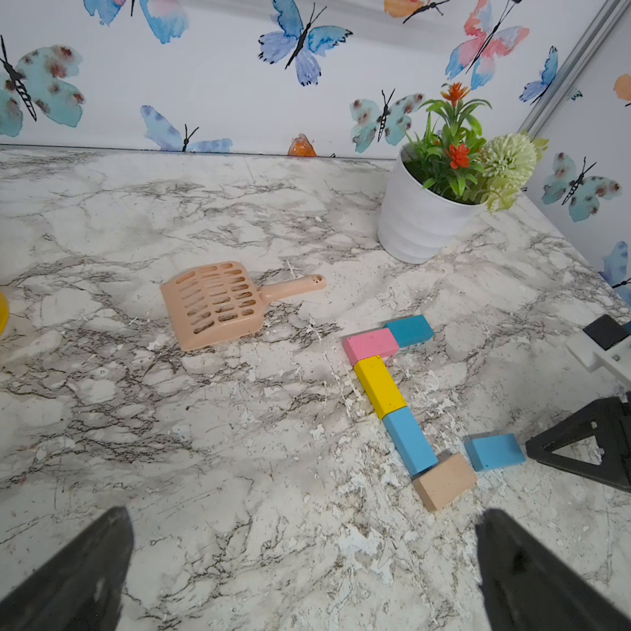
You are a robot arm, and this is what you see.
### I need the distance between the fingertips and the potted plant at [456, 174].
1. 16.4cm
2. 42.3cm
3. 26.3cm
4. 10.2cm
2

### How distant is the yellow block at [379, 384] from the gripper fingertips?
1. 59.3cm
2. 29.0cm
3. 121.4cm
4. 14.2cm
2

